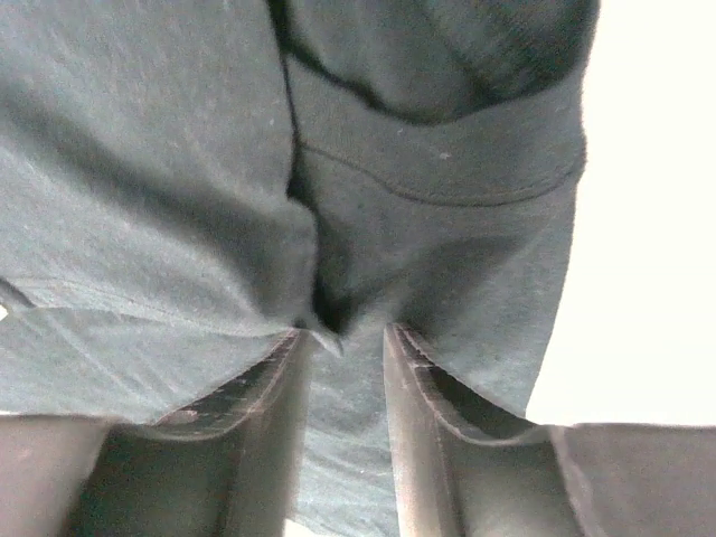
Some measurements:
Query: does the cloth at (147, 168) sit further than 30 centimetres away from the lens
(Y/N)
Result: N.
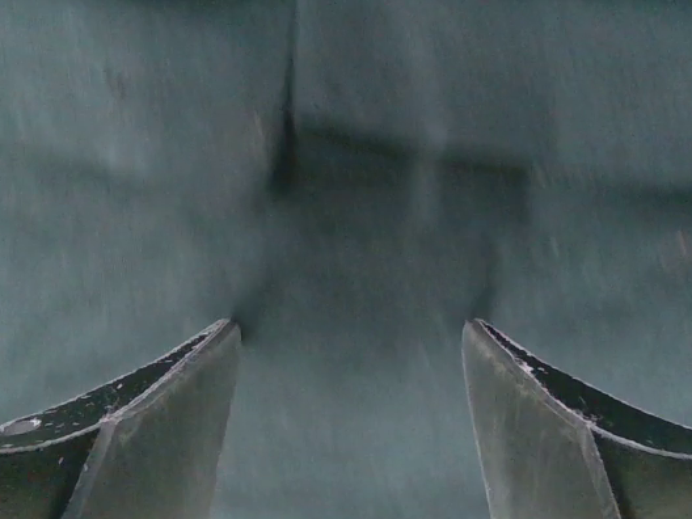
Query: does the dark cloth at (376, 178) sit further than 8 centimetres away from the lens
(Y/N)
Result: Y.
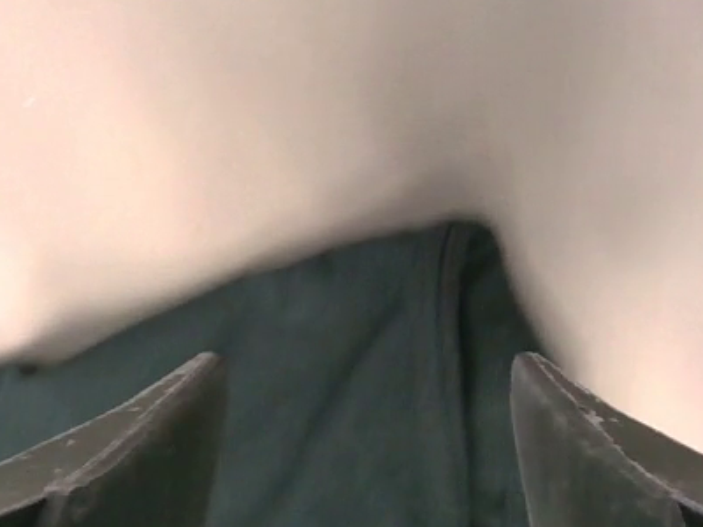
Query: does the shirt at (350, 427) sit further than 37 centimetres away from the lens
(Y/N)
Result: N.
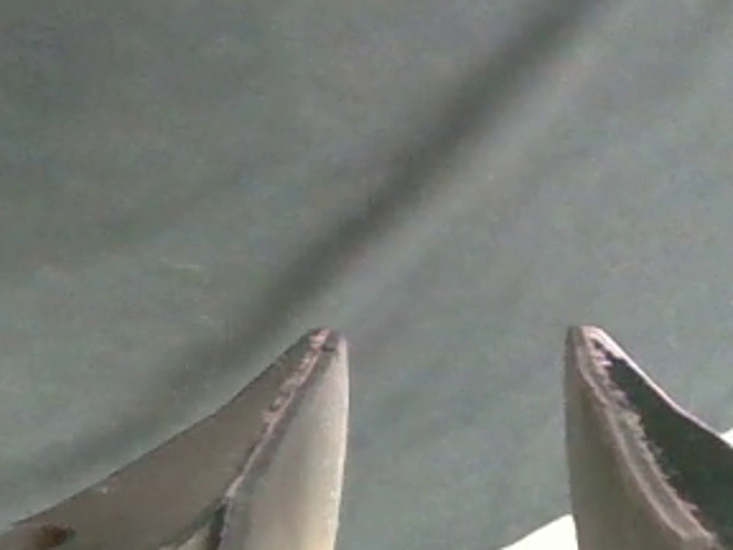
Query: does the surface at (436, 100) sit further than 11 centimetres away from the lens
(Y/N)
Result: Y.
